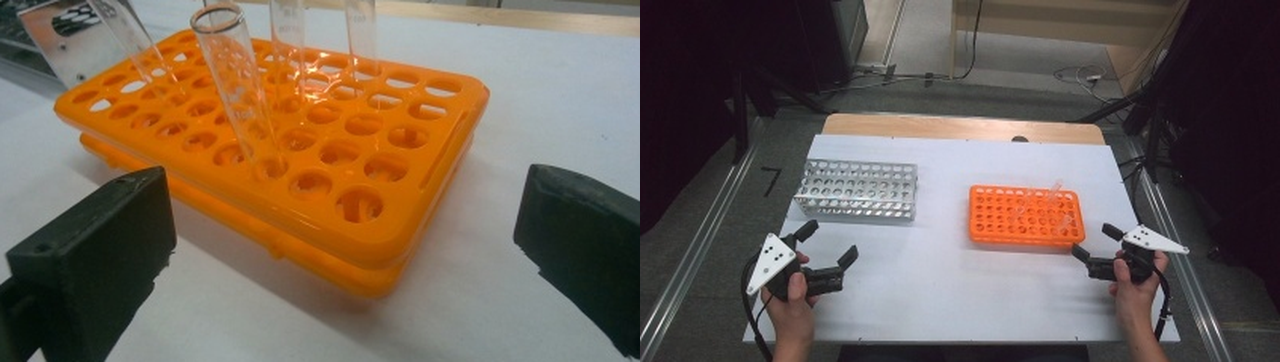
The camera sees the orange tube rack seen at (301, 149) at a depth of 168 millimetres.
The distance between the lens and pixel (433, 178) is 137 millimetres.
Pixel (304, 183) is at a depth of 148 millimetres.
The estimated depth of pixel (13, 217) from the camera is 221 millimetres.
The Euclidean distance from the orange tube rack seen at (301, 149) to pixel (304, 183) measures 26 millimetres.
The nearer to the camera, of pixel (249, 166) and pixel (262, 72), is pixel (249, 166).
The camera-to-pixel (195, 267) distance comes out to 178 millimetres.
